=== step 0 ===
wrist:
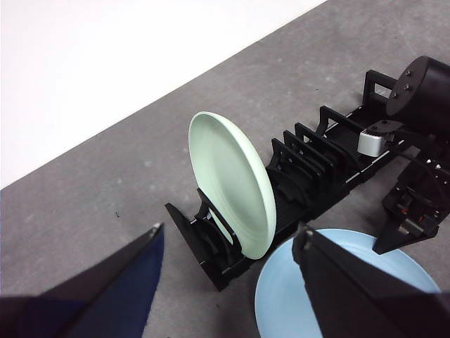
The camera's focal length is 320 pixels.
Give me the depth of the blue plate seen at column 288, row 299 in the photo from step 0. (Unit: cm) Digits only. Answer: 40.9
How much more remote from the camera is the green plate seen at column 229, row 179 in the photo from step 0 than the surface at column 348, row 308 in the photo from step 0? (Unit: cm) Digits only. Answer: 36.4
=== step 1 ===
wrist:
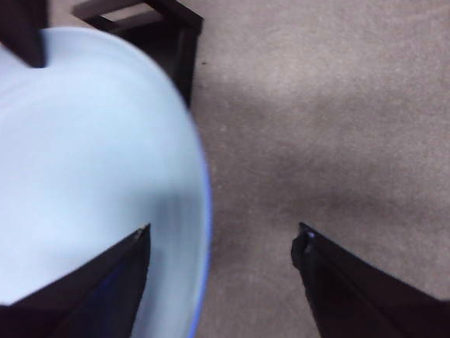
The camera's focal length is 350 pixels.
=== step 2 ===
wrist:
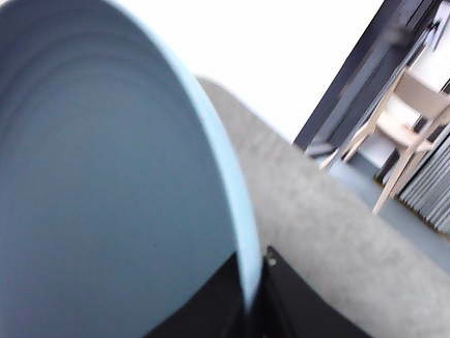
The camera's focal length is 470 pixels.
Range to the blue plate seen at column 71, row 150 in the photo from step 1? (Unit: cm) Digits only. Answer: 18.0
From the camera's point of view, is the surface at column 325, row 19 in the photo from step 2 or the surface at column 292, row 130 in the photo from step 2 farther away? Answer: surface at column 292, row 130 in the photo from step 2
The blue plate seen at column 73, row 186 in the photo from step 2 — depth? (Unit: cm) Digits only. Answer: 20.3
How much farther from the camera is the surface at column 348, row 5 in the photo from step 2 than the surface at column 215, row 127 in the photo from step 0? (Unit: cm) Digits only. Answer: 82.1
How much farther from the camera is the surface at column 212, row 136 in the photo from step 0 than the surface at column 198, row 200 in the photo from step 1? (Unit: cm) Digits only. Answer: 30.8
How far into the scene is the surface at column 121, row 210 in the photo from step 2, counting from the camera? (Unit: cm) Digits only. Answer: 18.6
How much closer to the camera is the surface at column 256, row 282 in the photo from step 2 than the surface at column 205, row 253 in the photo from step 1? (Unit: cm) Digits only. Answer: 2.2
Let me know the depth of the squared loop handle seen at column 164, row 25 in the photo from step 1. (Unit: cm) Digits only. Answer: 36.2
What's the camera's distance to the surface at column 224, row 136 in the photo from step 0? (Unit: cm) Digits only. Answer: 41.8
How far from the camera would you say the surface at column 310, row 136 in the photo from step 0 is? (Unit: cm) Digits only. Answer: 47.7
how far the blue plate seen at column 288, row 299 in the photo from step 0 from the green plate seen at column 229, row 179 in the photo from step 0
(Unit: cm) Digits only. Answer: 17.4
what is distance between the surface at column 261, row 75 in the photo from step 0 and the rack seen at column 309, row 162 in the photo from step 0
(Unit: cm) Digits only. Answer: 37.4
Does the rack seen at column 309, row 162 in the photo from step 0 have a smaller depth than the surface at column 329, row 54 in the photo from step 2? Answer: yes
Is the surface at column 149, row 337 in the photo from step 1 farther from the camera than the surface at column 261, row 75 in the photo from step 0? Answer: no
